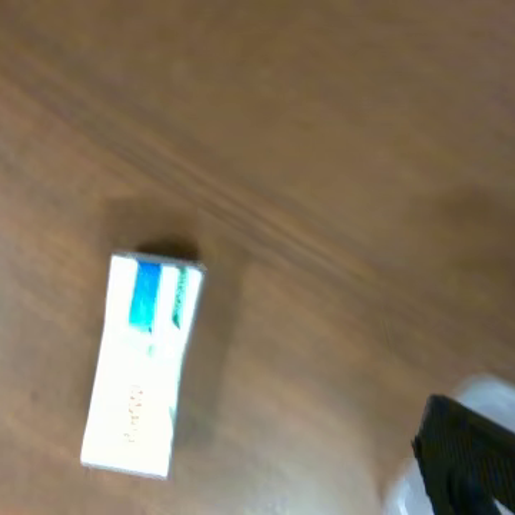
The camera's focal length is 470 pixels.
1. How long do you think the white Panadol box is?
It's 0.122 metres long.
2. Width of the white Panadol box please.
I'd say 0.044 metres.
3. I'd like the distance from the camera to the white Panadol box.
It's 0.245 metres away.
